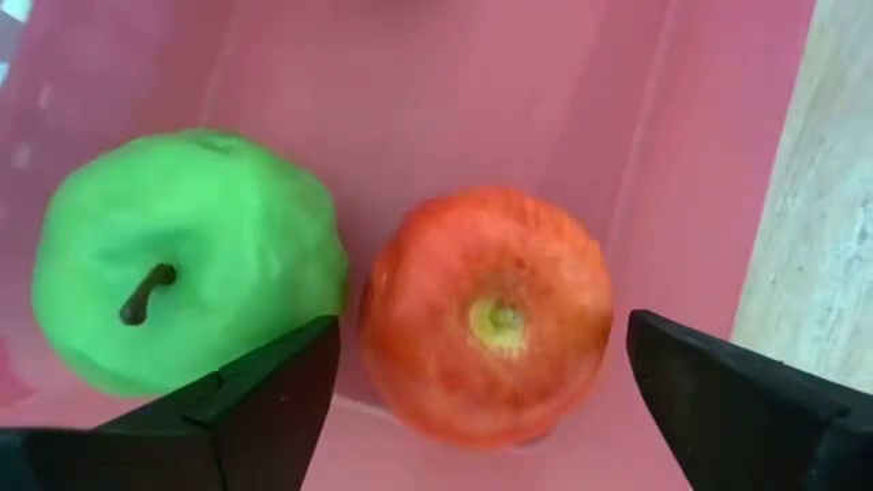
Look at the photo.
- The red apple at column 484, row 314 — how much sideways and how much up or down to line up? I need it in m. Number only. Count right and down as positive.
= [0.000, -0.007]
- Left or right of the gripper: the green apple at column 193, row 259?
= left
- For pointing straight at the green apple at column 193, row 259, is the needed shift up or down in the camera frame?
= up
